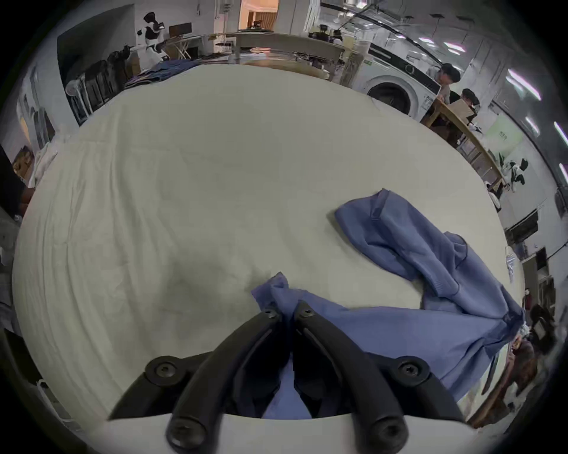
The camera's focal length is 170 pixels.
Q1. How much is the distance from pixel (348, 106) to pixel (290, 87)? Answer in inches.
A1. 6.5

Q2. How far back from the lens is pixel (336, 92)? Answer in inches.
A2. 16.5

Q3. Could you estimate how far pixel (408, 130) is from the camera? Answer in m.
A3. 0.402

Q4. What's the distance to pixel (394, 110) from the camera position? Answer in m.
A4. 0.493

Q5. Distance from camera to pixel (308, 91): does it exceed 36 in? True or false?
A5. false

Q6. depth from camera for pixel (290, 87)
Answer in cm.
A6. 35.7

